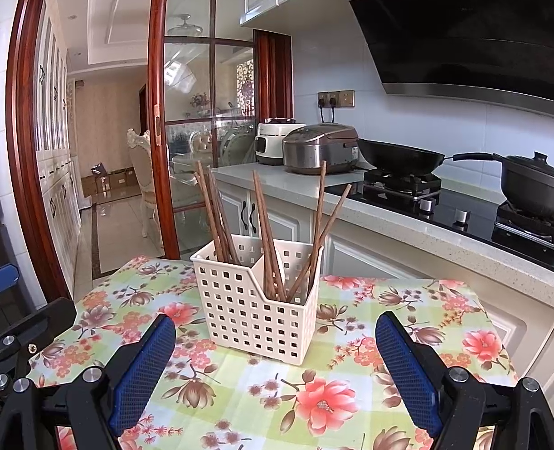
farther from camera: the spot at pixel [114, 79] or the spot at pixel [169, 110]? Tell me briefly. The spot at pixel [114, 79].
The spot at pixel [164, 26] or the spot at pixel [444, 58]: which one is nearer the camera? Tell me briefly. The spot at pixel [444, 58] is closest.
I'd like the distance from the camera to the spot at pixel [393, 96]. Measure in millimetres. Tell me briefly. Approximately 1099 millimeters.
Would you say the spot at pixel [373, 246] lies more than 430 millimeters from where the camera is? yep
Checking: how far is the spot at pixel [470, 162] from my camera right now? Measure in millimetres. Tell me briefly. 888 millimeters, roughly.
